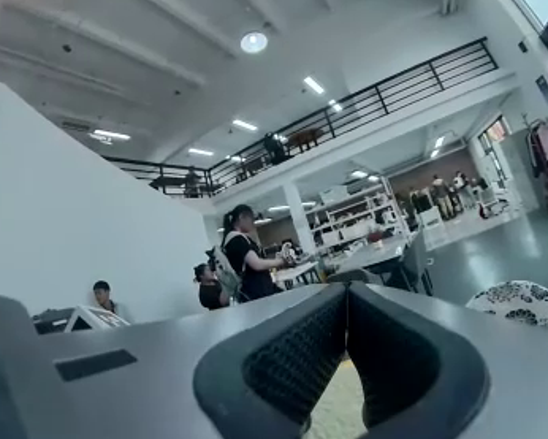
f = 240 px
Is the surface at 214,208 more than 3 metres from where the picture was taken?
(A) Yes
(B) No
A
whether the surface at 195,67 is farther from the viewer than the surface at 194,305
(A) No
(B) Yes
B
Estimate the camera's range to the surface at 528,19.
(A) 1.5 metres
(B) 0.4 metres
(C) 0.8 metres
A
